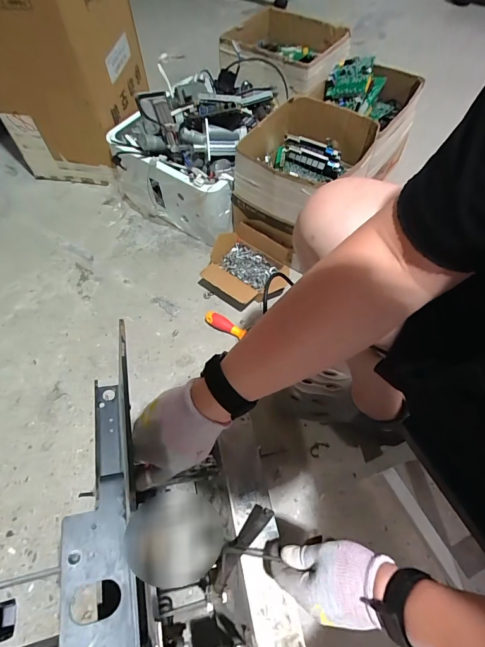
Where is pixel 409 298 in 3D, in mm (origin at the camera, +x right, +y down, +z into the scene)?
(157, -23, 337)

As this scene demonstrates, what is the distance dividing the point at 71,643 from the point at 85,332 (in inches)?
27.94

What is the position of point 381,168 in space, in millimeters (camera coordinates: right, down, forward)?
(397, -442, 1018)

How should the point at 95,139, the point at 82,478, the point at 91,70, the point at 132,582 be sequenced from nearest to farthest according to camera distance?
the point at 132,582 < the point at 82,478 < the point at 91,70 < the point at 95,139

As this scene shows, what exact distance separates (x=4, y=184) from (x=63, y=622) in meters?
1.200

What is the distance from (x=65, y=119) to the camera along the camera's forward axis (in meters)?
0.914

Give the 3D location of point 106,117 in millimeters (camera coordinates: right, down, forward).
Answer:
(-355, -536, 933)

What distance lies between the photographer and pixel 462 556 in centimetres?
64.2

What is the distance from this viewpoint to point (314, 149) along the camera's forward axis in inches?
33.56

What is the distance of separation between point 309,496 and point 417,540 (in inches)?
7.93

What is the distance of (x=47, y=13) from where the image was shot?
2.311ft

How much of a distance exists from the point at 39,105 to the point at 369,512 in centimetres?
118.1

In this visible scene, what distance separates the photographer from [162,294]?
37.40 inches

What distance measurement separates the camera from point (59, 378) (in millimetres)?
837

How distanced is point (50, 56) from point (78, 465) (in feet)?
2.894

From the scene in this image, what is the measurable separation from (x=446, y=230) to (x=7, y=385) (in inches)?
35.75

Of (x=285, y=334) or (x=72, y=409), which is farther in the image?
(x=72, y=409)

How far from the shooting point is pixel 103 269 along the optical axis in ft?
3.213

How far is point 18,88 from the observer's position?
845 millimetres

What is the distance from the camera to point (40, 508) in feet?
2.323

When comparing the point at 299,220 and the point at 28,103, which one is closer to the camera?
the point at 299,220

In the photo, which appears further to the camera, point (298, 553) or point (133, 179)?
point (133, 179)

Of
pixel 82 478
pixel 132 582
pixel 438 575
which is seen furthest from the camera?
pixel 82 478
